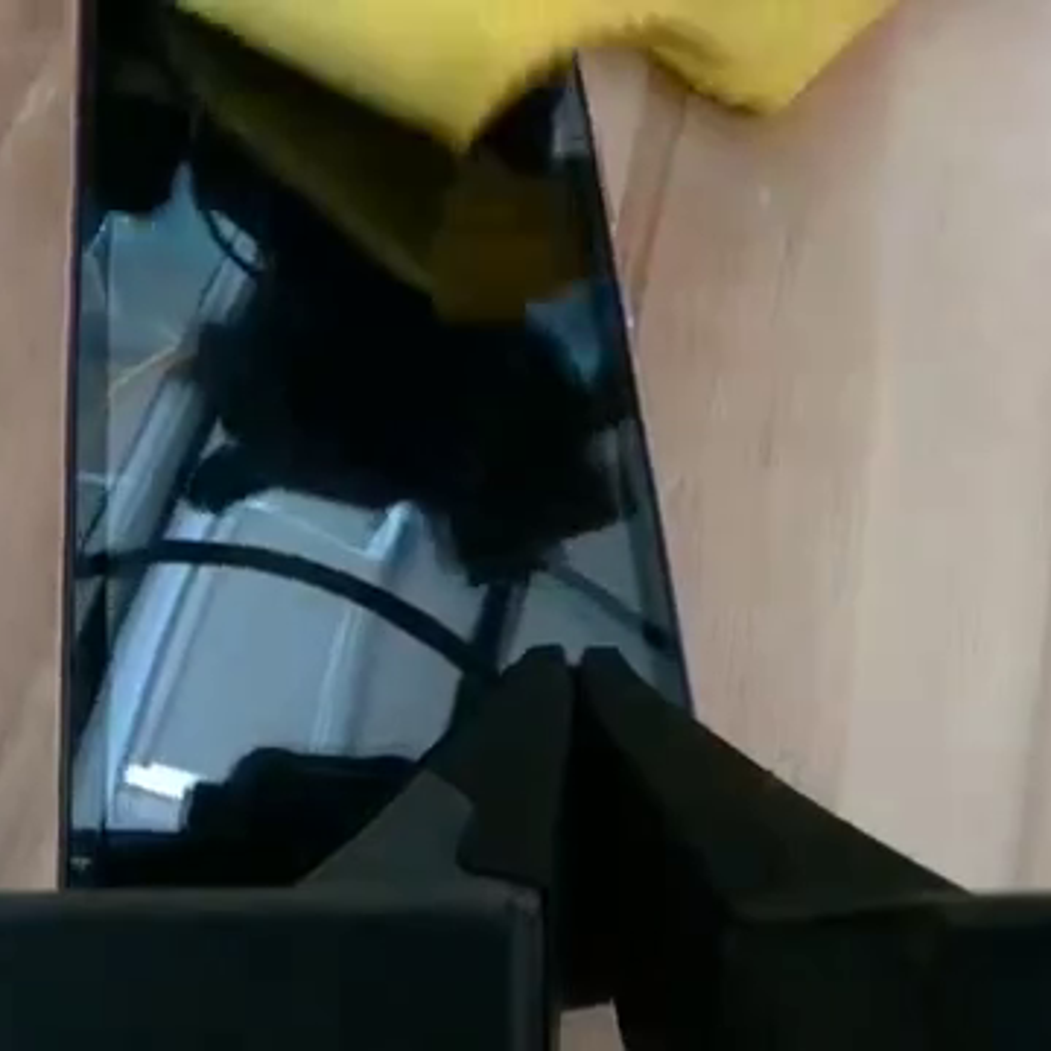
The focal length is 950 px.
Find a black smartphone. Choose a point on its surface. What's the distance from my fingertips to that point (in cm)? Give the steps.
Where the fingertips would meet: pixel (574, 699), depth ≈ 11.0 cm
Black smartphone: pixel (366, 521), depth ≈ 13.6 cm
Ahead = object depth − fingertip depth = 13.6 − 11.0 = 2.6 cm
Right of the fingertips ≈ -2.7 cm
Down from the fingertips ≈ -2.1 cm
Distance = √(ahead² + right² + down²) = √(2.6² + (-2.7)² + (-2.1)²) = 4.3 cm
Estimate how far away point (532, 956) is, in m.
0.036
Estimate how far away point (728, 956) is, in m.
0.057
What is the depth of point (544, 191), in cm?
15.6
